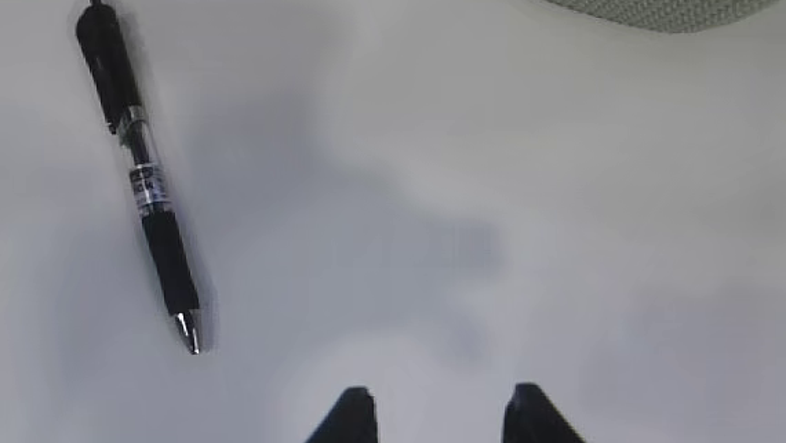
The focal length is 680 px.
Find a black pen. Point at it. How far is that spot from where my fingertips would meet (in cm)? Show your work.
Where the fingertips would meet: pixel (437, 406), depth: about 12.1 cm
Black pen: pixel (99, 33), depth: about 25.9 cm
Ahead = object depth - fingertip depth = 25.9 - 12.1 = 13.8 cm
Right of the fingertips: about -12.9 cm
Down from the fingertips: about -11.3 cm
Total distance = sqrt(ahead^2 + right^2 + down^2) = sqrt(13.8^2 + (-12.9)^2 + (-11.3)^2) = 22.0 cm
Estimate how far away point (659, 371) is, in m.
0.287
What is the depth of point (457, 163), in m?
0.286
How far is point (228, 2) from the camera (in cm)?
28.0
